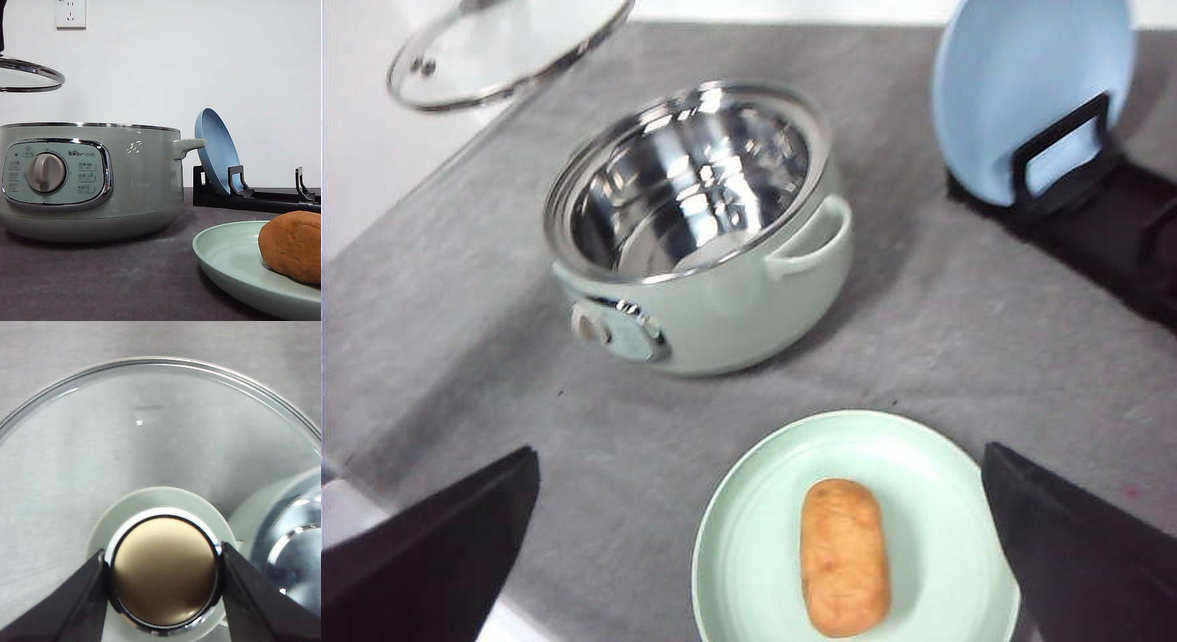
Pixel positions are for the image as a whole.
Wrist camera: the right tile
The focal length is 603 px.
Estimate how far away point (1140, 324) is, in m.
0.448
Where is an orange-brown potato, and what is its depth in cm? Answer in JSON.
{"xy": [845, 554], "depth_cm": 35.0}
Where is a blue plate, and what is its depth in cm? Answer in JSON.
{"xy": [1030, 81], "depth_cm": 51.3}
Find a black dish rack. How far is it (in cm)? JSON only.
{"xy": [1110, 228], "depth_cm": 49.9}
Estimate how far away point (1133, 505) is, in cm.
37.4
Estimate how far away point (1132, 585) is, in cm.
7.8
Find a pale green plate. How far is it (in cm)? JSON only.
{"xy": [749, 563], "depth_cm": 40.6}
